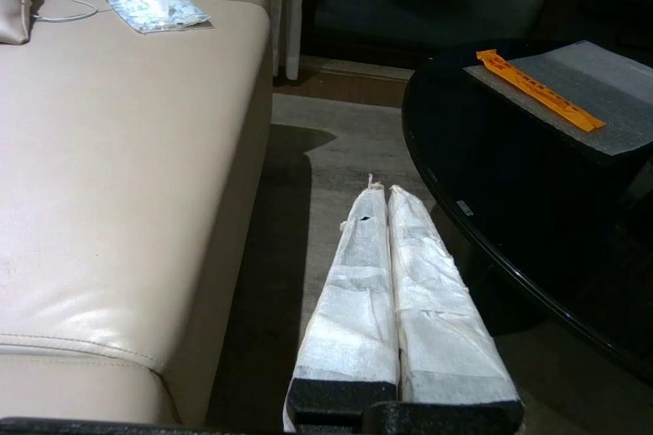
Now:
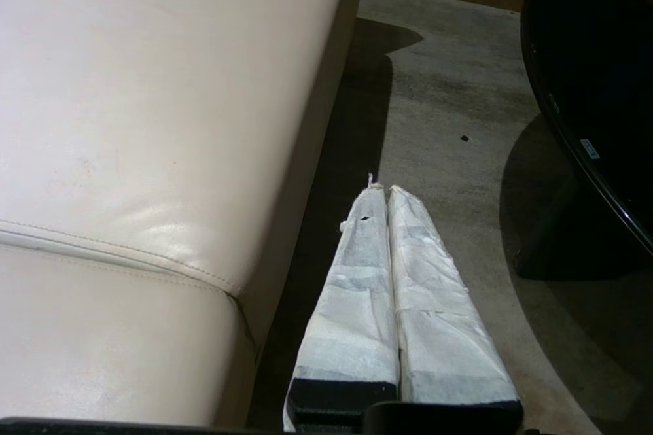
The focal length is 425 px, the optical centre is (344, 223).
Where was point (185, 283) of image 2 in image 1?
[107, 363]
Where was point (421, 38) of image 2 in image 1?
[333, 137]
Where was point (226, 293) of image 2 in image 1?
[149, 369]
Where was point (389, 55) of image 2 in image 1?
[307, 153]
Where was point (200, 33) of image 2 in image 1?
[121, 143]
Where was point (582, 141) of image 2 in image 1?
[458, 202]
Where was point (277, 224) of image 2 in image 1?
[199, 303]
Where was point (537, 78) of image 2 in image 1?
[418, 158]
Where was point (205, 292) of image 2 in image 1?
[127, 370]
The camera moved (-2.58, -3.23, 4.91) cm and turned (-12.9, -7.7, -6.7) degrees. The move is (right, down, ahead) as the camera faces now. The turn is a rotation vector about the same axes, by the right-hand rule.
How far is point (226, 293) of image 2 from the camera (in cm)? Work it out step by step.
In image 1: (149, 369)
Lens distortion: small
Corrected for the turn = (149, 369) rotated by (12.9, 7.7, 6.7) degrees = (212, 246)
Disparity in y = 246 - 293 = -47 px
Pixels from centre = 246 - 223 = 23 px
Depth = (focal length * move down - pixels from centre * move ahead) / disparity = (425 * (-3.23) - 23 * 4.91) / (-47) = (-1372.75 - 112.93) / (-47) = -1485.68 / (-47) = 31.6 cm
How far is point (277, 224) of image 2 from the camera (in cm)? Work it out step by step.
In image 1: (199, 303)
Lens distortion: small
Corrected for the turn = (199, 303) rotated by (12.9, 7.7, 6.7) degrees = (259, 192)
Disparity in y = 192 - 224 = -32 px
Pixels from centre = 192 - 223 = -31 px
Depth = (focal length * move down - pixels from centre * move ahead) / disparity = (425 * (-3.23) - (-31) * 4.91) / (-32) = (-1372.75 - (-152.21)) / (-32) = -1220.54 / (-32) = 38.1 cm
